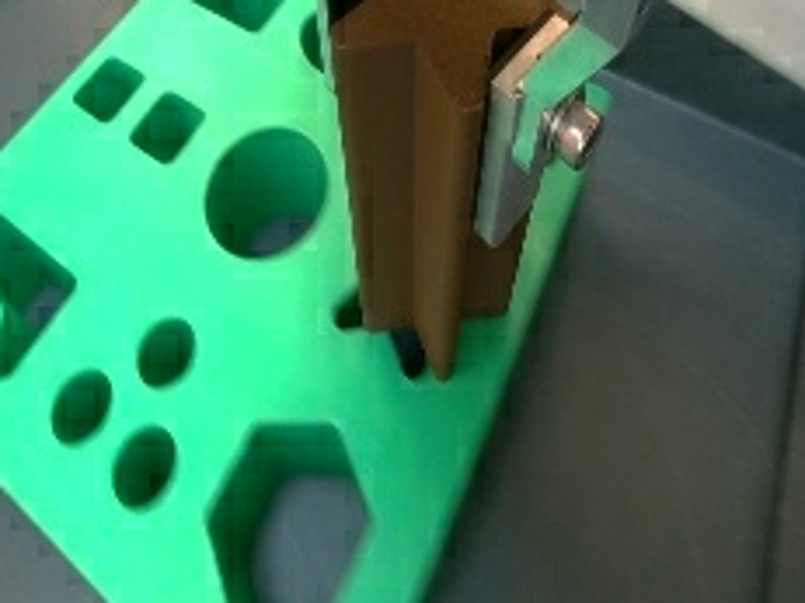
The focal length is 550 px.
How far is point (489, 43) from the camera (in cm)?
11.4
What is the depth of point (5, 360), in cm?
21.0
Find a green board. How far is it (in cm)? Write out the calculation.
Pixel: (158, 343)
Edge pixels: (21, 135), (459, 496)
Span in the image = sqrt((459 - 21)^2 + (496 - 135)^2) = 568 px
Physical span ≈ 22.7 cm
Depth = focal length * physical span / span in the image = 550 * 22.7 / 568 = 22.0 cm
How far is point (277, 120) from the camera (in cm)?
24.5
